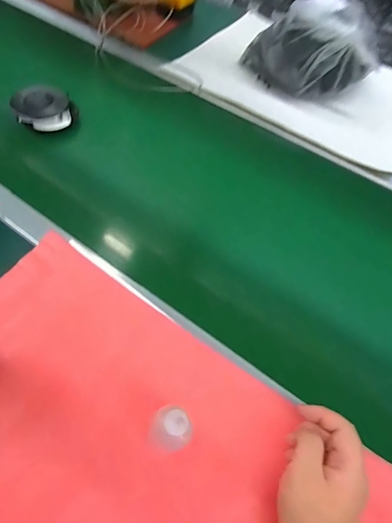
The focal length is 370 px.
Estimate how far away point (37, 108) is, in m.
0.61
